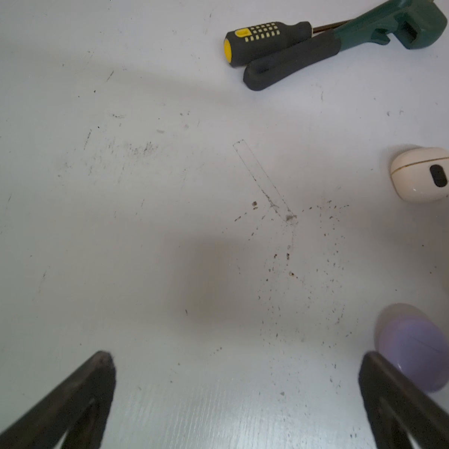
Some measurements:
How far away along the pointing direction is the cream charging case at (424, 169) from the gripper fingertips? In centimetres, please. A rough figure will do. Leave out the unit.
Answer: 14
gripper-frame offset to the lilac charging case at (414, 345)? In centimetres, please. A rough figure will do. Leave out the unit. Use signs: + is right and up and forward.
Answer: 14, -8, 7
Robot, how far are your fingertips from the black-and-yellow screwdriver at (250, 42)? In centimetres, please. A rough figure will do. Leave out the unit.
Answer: 25
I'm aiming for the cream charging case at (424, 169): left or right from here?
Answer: right
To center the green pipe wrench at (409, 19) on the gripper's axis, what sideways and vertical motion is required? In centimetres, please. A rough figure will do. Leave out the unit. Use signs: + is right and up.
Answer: 18, 15
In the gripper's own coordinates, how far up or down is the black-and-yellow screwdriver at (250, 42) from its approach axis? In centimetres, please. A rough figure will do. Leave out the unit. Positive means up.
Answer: 12
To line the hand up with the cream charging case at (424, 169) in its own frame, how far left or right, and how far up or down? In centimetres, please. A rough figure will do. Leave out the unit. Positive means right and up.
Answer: 16, 3
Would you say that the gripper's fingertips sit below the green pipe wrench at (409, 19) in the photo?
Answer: yes
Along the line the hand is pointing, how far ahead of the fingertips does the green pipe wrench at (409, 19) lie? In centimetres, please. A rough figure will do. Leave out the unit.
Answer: 26
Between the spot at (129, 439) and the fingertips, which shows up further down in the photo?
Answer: the spot at (129, 439)
